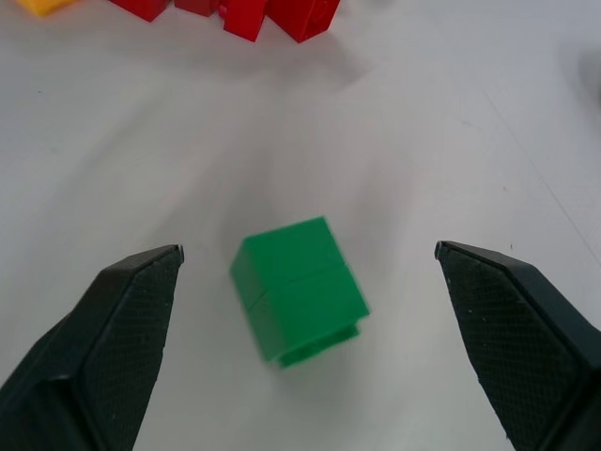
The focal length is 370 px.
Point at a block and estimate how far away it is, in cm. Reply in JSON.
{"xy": [300, 289], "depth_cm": 12.1}
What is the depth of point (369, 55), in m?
0.234
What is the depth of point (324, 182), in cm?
18.1
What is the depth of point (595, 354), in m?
0.057
